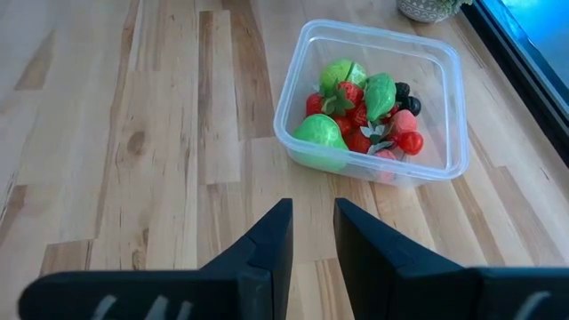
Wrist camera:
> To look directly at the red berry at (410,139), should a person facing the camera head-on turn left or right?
left
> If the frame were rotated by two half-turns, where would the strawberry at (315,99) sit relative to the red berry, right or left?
left
